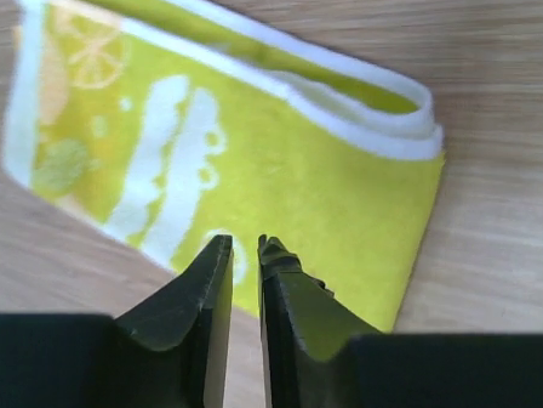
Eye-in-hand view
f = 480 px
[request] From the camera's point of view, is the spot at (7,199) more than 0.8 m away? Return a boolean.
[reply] false
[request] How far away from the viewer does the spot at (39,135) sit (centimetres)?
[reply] 27.5 cm
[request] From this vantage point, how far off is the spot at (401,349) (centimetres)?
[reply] 3.4 cm
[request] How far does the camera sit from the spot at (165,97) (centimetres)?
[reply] 22.0 cm
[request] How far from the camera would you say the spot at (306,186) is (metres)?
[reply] 0.199 m
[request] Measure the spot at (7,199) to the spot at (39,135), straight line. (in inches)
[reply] 4.9 in
